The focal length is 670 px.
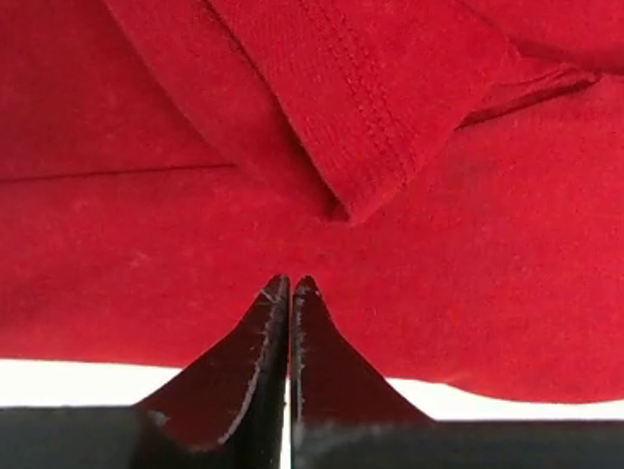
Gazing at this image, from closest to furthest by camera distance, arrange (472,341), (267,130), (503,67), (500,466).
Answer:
(500,466) → (267,130) → (503,67) → (472,341)

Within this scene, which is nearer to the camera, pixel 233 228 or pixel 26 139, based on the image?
pixel 26 139

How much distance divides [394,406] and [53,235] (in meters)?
0.14

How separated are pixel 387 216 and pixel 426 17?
0.06 metres

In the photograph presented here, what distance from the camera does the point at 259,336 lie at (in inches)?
4.30

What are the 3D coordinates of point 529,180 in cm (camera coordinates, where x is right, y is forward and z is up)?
(7.1, 21.6, 1.8)

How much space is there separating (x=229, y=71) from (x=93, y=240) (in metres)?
0.07

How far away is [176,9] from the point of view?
6.15 inches

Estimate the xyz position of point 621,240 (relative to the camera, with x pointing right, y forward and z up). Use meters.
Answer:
(0.111, 0.235, -0.002)

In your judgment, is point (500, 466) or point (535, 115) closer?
point (500, 466)

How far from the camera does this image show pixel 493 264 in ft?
0.75

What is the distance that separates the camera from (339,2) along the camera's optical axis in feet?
0.54

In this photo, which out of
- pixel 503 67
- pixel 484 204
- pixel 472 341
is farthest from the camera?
pixel 472 341

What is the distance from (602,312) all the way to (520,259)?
0.05 metres

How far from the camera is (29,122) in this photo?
177 mm

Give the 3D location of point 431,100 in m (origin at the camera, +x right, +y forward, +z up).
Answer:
(0.033, 0.180, 0.037)

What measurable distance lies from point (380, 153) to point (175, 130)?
2.32 inches

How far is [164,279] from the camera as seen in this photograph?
0.690 ft

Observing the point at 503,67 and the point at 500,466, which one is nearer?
the point at 500,466

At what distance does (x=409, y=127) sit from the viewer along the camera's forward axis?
0.579 feet

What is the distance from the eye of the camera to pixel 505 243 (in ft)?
0.74

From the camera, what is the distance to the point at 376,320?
0.23 meters

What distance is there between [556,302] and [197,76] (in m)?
0.15
